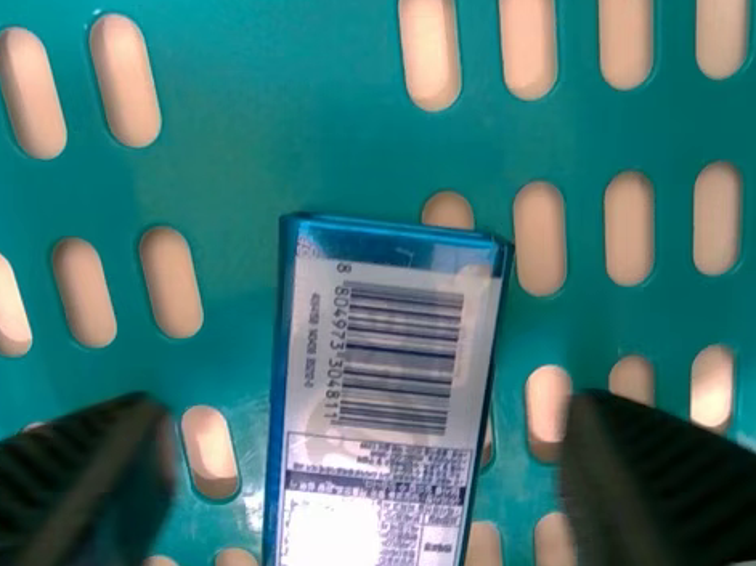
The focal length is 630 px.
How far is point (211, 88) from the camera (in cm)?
11.5
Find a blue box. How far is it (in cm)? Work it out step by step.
Position in the image: (382, 430)
Opposite edges: (270, 415), (479, 434)
Size in the image = √((479 − 270)² + (434 − 415)²) = 210 px
Real size ≈ 3.9 cm
Distance = focal length × real size ÷ size in the image = 630 × 3.9 ÷ 210 = 11.7 cm
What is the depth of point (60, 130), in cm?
11.6
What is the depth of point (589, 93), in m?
0.116
